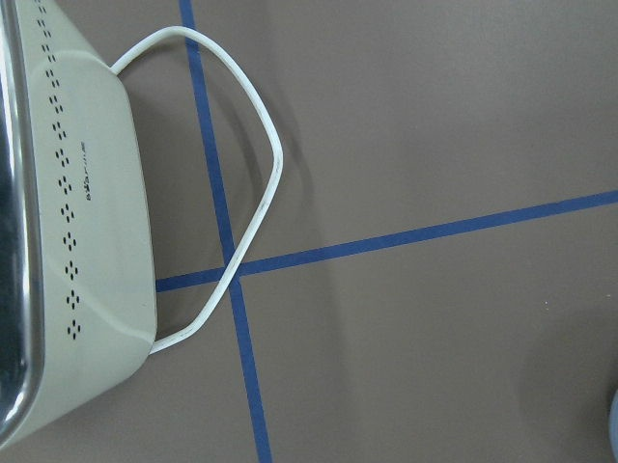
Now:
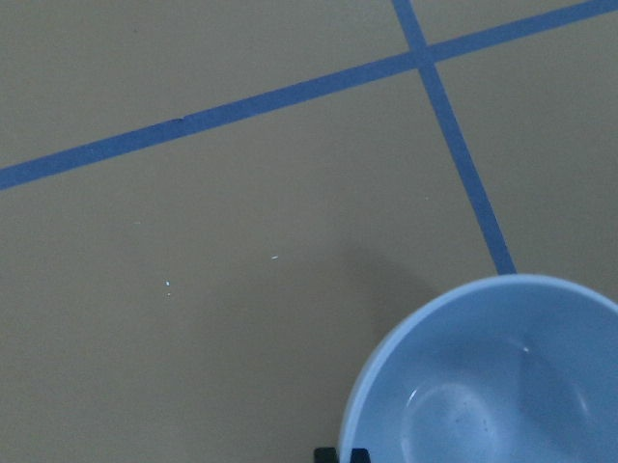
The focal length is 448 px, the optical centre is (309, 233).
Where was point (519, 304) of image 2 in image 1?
out of view
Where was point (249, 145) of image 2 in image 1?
[591, 222]
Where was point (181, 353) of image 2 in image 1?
[544, 345]
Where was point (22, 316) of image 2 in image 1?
[456, 310]
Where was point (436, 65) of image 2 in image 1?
out of view
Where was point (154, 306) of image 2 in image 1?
[530, 314]
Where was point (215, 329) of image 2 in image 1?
[565, 333]
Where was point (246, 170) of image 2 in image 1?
[589, 238]
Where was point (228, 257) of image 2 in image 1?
[575, 290]
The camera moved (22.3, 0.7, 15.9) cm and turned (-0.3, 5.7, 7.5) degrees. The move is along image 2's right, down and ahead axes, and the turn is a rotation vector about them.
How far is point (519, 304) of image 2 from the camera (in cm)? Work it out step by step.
Match in image 1: out of view, so can't triangulate
Depth by eye ≈ 18.2 cm
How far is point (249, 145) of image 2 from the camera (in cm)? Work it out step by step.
Match in image 1: (591, 222)
Lens distortion: small
Corrected for the turn = (591, 222) rotated by (0.3, -5.7, -7.5) degrees = (529, 188)
Disparity in x = 529 - 249 = 280 px
Pixels from centre = 529 - 309 = 220 px
Depth = (focal length × move right - pixels from centre × move ahead) / disparity = (448 × 22.3 - 220 × 15.9) / 280 = (9990.4 - 3498) / 280 = 6492.4 / 280 = 23.2 cm
